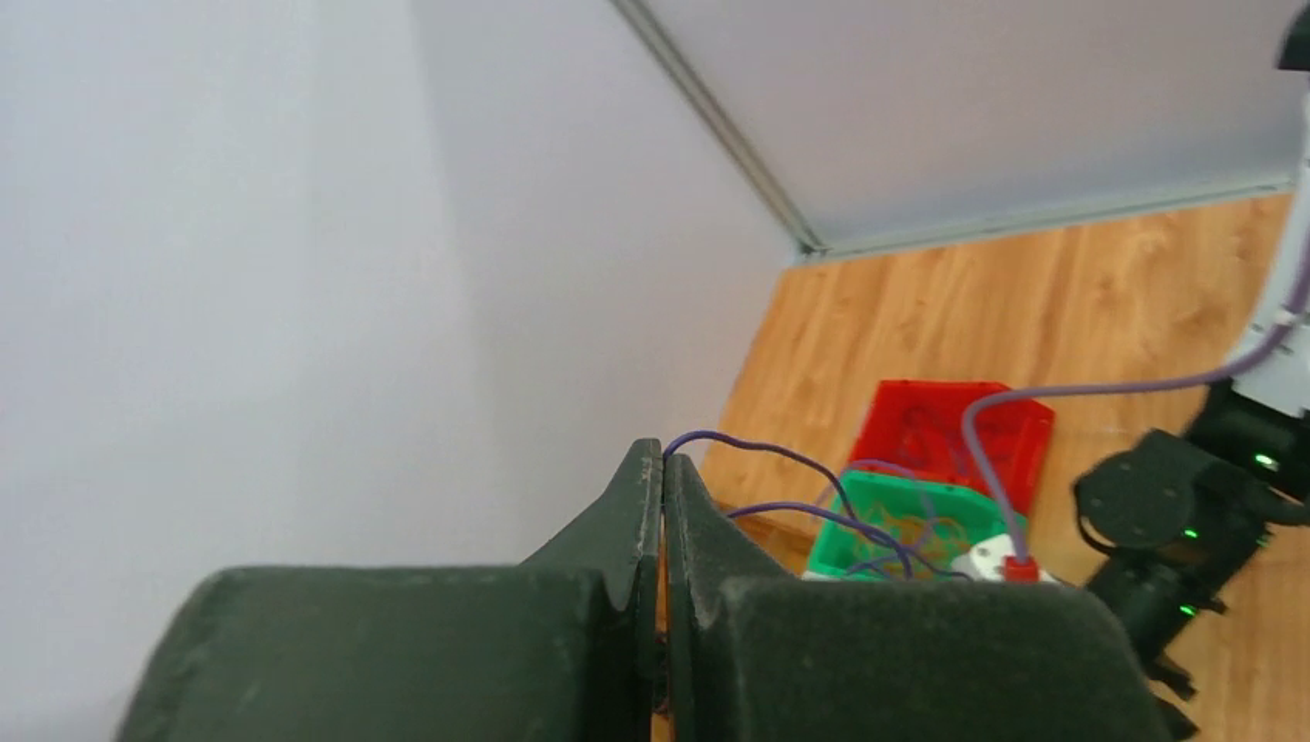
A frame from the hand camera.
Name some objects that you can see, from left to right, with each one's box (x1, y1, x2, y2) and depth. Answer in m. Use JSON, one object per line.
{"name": "green plastic bin", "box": [805, 471, 1006, 581], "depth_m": 0.723}
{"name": "red plastic bin", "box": [850, 380, 1055, 515], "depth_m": 0.798}

